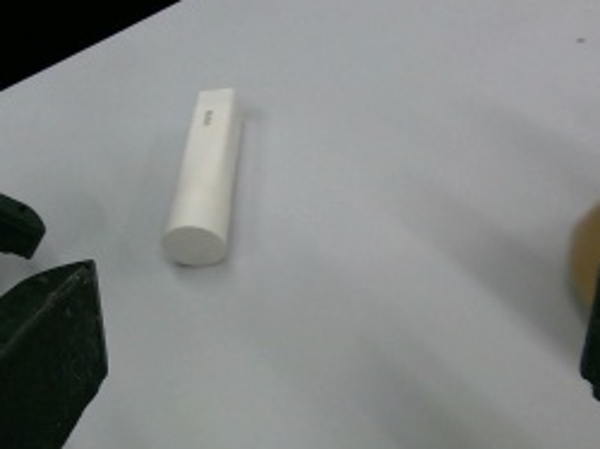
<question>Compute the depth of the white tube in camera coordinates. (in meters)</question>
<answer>0.195</answer>
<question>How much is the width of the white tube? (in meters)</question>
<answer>0.021</answer>
